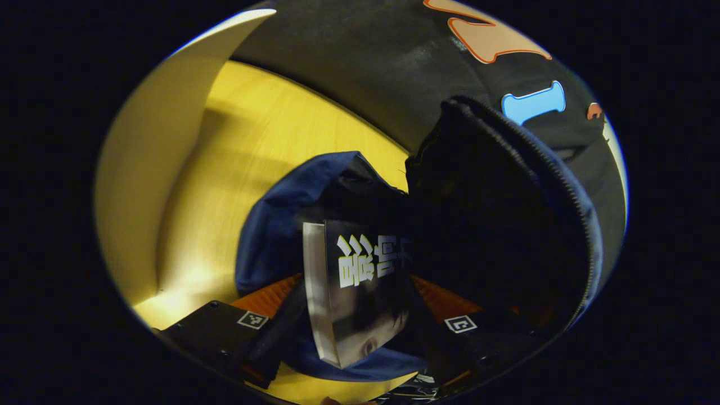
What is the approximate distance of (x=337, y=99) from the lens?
0.978 feet

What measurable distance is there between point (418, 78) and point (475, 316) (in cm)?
36.3

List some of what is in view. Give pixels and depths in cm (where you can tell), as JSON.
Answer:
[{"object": "pale cream upright panel", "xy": [152, 169]}, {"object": "dark blue fabric schoolbag", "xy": [275, 225]}, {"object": "yellow wood-grain tabletop", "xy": [253, 157]}, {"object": "black cloth booth wall", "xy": [360, 73], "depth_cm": 23.7}]

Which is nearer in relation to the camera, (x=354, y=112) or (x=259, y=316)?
(x=259, y=316)

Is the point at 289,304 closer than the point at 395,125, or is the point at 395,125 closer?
the point at 289,304

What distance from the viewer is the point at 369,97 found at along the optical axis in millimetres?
283

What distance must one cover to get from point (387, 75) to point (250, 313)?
14.98 inches

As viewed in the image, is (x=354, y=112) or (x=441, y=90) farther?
(x=354, y=112)

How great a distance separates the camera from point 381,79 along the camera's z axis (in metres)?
0.24

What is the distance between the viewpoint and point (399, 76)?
0.23m

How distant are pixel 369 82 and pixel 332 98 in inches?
3.34

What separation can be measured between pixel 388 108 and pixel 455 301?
1.169ft

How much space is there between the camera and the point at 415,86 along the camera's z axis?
245 millimetres

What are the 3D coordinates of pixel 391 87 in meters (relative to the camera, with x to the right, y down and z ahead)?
(0.056, -0.242, 0.256)

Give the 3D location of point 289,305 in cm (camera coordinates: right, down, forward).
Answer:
(-4.4, 7.1, 9.1)

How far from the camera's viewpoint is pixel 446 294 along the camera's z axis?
0.10 metres

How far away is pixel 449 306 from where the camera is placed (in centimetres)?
8.4

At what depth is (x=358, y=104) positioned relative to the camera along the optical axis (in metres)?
0.30
